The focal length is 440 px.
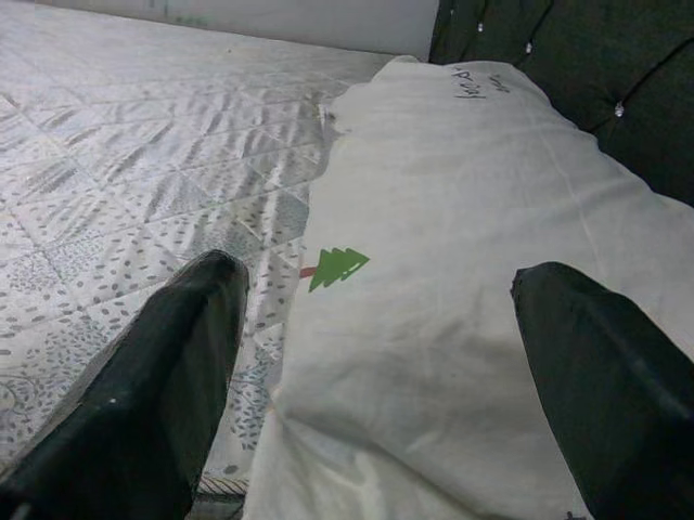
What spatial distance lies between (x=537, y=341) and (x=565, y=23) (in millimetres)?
687

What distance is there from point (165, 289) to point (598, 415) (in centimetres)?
7.6

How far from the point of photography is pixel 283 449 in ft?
0.96

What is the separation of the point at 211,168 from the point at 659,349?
2.104ft

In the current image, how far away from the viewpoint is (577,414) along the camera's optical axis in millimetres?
78

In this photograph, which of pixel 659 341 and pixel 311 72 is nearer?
pixel 659 341

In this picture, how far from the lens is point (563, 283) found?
3.37 inches

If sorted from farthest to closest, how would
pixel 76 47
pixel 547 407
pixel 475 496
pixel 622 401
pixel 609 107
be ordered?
pixel 76 47 > pixel 609 107 > pixel 475 496 > pixel 547 407 > pixel 622 401

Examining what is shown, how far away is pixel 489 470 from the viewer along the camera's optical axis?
26.9 cm

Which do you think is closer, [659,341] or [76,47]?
[659,341]

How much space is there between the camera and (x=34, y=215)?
0.49 metres

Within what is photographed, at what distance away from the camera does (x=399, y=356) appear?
27.5cm

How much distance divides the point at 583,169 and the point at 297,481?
0.32 metres

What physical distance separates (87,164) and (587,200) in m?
0.60

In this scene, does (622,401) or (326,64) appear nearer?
(622,401)

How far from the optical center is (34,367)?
0.34 metres

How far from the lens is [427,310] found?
0.28 m

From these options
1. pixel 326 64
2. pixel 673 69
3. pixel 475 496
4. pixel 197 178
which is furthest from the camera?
pixel 326 64

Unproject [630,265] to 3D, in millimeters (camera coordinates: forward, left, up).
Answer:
(278, -177, -6)

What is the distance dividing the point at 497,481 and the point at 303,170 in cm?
51.7

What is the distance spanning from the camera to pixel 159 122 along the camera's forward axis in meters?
0.74

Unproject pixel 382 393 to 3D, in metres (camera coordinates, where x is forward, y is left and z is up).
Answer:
(0.278, -0.021, -0.086)

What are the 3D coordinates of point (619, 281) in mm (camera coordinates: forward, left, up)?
(272, -166, -15)
